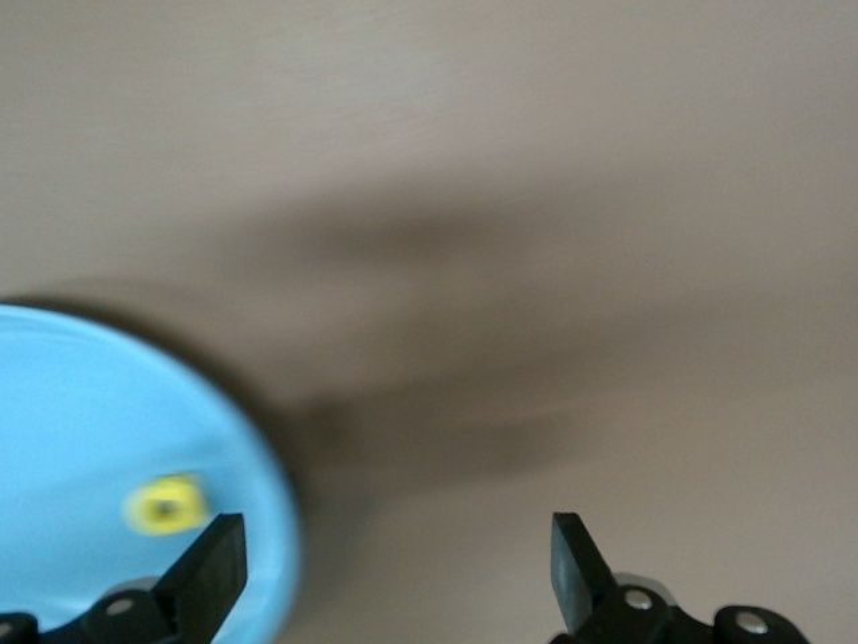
Prompt: Report fingertip-to-blue plate located at x=79, y=404 range. Use cm. A rough figure will do.
Response: 14

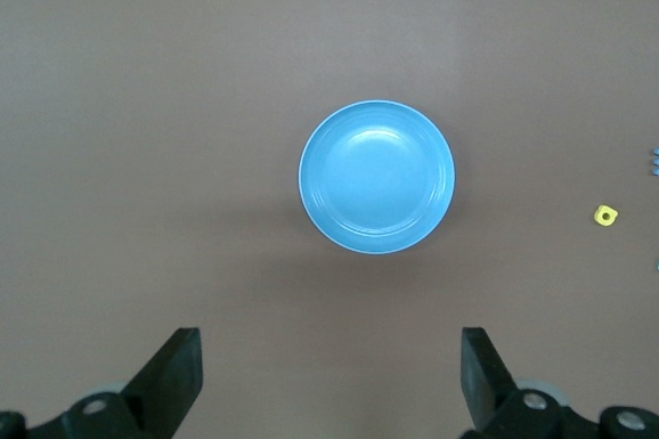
Prompt: Report fingertip-to-blue plate located at x=376, y=176 range. Use cm. A rough figure will do.
Response: 42

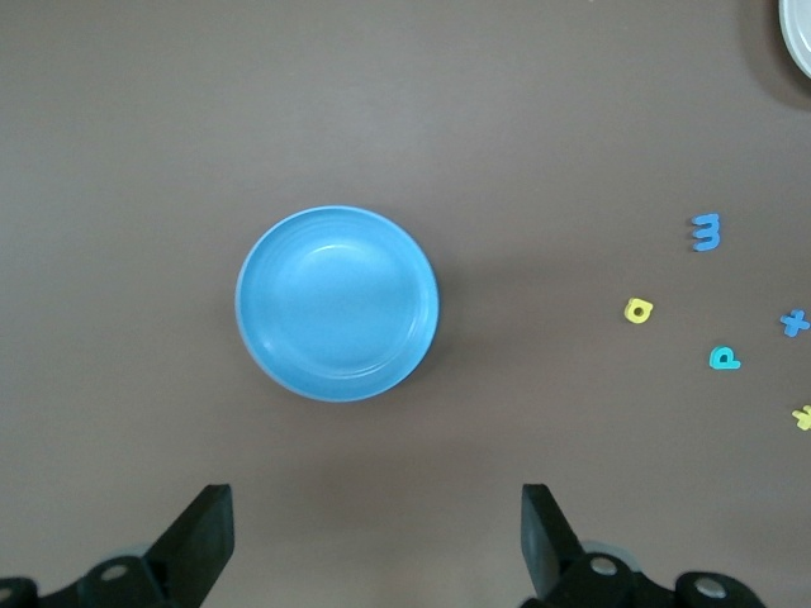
Prompt: Report fingertip-to-blue plate located at x=338, y=305 range. Use cm. A rough figure will do.
Response: 35

